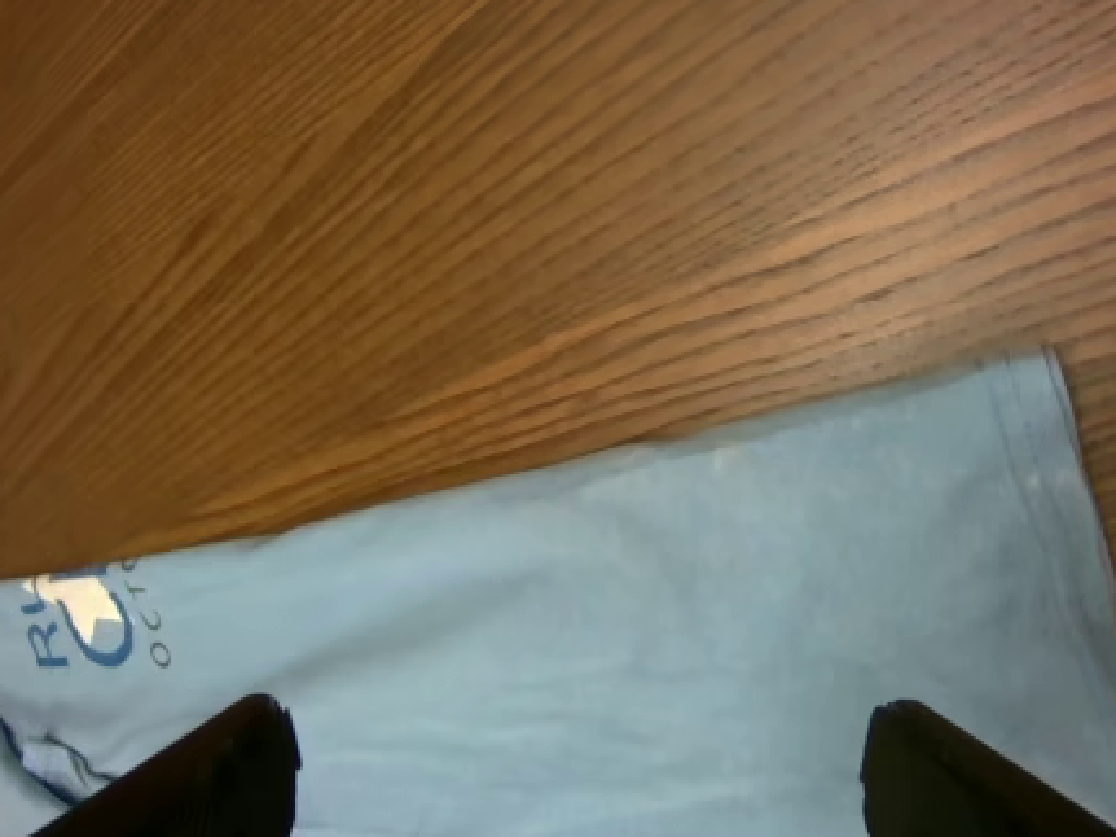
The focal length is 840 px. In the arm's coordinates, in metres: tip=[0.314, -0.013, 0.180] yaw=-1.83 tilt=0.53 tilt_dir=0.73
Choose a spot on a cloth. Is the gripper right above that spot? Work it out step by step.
Cloth: pixel (581, 649)
Where the gripper would land: (846, 469)
Gap right in the image ~ -0.092 m
Gap up in the image ~ -0.076 m
Image right, in the arm's axes = (cos(yaw), sin(yaw)) = (cos(-1.83), sin(-1.83)) = (-0.256, -0.967)
Image up, in the arm's axes = (-sin(yaw), cos(yaw)) = (0.967, -0.256)
Move = gap right * image right + gap up * image up = -0.092 * (-0.256, -0.967) + (-0.076) * (0.967, -0.256) = (-0.050, 0.108) m
New position = tip + move = (0.314, -0.013) + (-0.050, 0.108) = (0.264, 0.095) m
Distance to move = sqrt((-0.050)**2 + 0.108**2) = 0.119 m
Lined up (within 0.02 m)? 0.119 >= 0.02, so no
